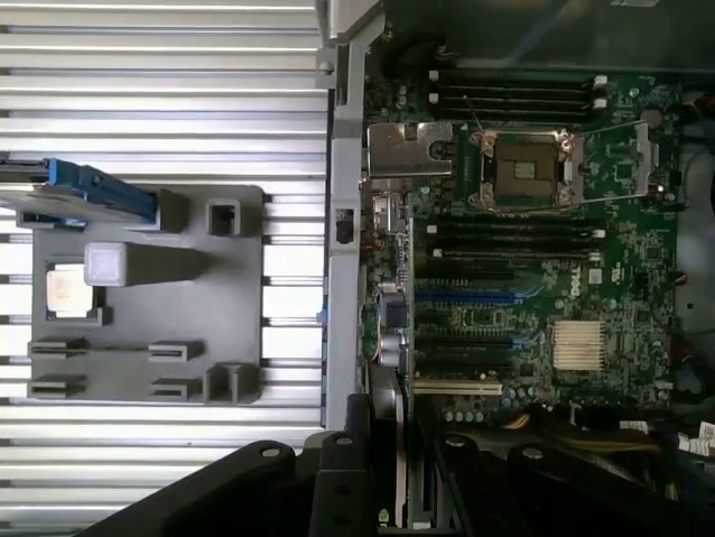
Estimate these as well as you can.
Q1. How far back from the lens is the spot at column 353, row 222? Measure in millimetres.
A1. 251 millimetres.

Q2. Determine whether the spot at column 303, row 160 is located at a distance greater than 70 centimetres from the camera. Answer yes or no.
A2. No.

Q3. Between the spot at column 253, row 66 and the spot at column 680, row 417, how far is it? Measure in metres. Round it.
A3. 0.52 metres.

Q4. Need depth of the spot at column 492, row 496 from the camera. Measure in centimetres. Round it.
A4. 8 centimetres.

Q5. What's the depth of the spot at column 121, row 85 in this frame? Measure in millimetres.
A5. 426 millimetres.

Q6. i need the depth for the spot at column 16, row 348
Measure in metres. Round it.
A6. 0.42 metres.

